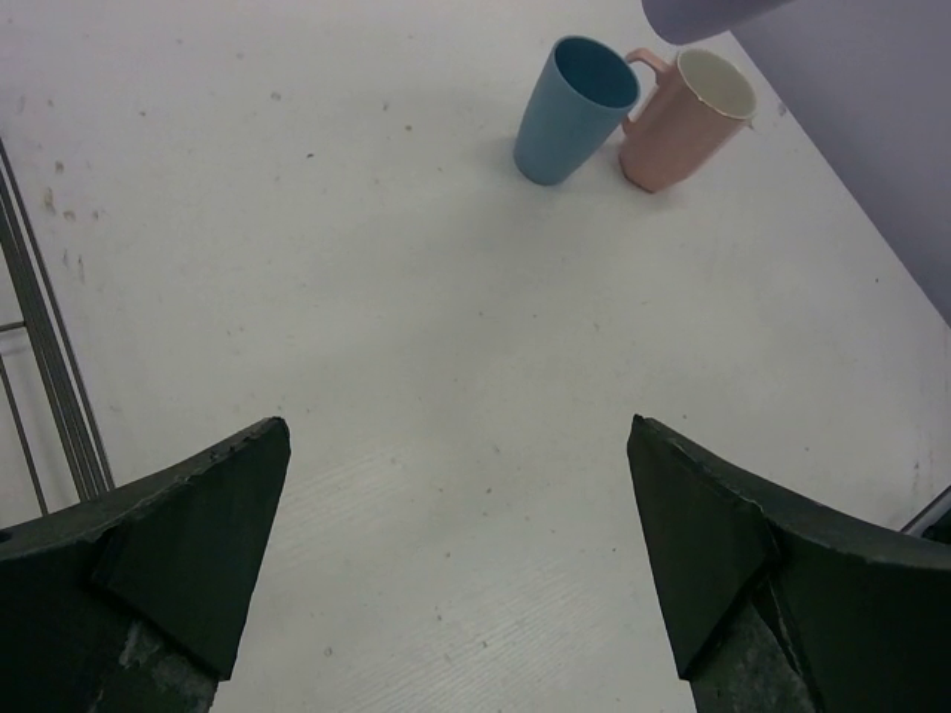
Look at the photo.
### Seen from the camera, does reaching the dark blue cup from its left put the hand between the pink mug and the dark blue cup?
no

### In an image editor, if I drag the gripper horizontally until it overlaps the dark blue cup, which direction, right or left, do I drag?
right

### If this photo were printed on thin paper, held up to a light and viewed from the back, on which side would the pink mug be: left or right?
left

